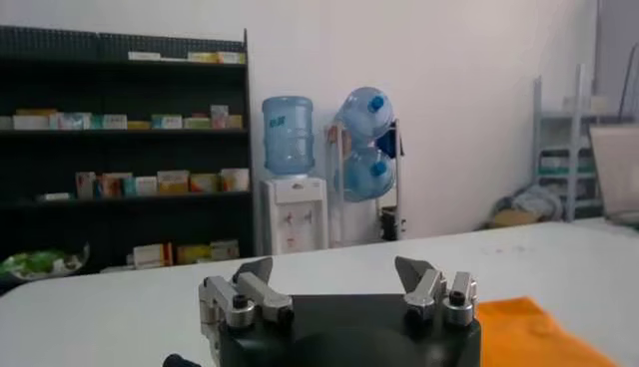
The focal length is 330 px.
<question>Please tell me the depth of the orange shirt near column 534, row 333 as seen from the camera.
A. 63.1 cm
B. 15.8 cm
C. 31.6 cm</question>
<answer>C. 31.6 cm</answer>
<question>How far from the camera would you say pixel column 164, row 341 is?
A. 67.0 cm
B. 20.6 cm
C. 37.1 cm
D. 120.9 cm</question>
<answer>C. 37.1 cm</answer>
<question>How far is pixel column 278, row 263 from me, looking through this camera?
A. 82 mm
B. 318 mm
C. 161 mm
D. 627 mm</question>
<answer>D. 627 mm</answer>
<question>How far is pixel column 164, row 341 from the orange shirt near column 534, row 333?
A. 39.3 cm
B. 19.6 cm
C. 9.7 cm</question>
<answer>A. 39.3 cm</answer>
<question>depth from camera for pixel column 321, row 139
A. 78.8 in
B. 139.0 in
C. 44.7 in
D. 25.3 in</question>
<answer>A. 78.8 in</answer>
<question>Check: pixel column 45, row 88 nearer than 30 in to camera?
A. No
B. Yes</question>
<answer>A. No</answer>
